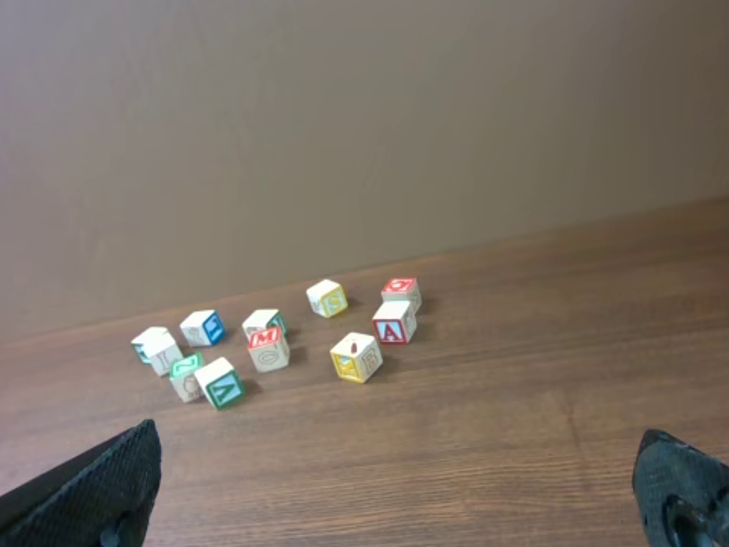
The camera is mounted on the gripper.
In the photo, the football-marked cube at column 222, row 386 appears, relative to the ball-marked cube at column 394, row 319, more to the left.
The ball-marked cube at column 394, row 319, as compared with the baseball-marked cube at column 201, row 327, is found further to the right in the image.
